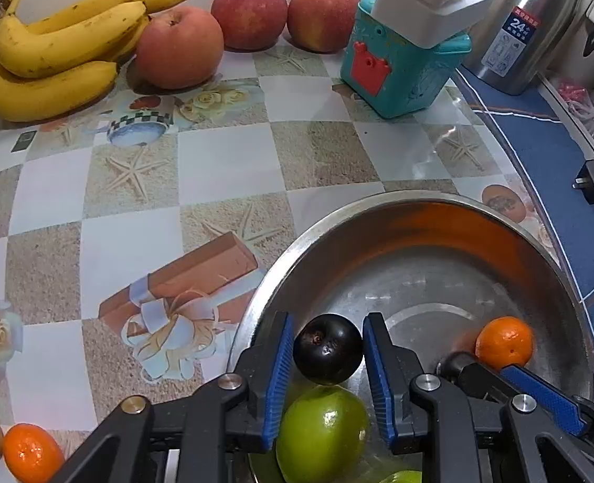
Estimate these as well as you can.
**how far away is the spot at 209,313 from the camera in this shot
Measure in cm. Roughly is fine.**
16

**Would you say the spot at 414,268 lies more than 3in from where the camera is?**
Yes

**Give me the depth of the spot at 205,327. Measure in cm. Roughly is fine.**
16

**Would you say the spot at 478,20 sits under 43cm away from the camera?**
Yes

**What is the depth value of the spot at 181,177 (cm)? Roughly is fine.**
19

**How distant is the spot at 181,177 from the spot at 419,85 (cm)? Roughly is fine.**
19

